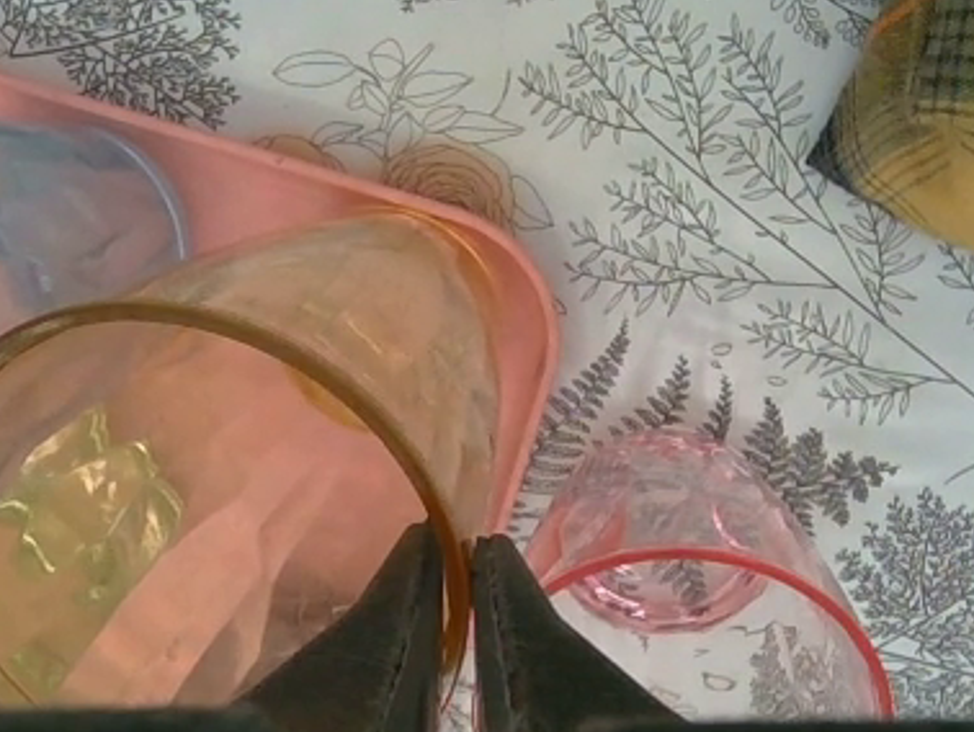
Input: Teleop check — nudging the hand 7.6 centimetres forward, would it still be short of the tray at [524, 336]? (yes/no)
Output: Yes
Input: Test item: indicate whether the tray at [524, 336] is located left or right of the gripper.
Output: Right
